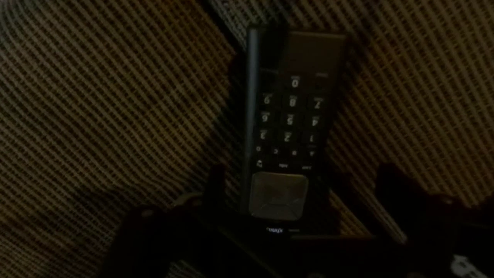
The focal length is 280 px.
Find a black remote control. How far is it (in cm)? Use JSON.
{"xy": [294, 58], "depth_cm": 14.2}
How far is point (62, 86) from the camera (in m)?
0.166
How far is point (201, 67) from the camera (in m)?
0.169
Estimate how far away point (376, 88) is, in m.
0.169
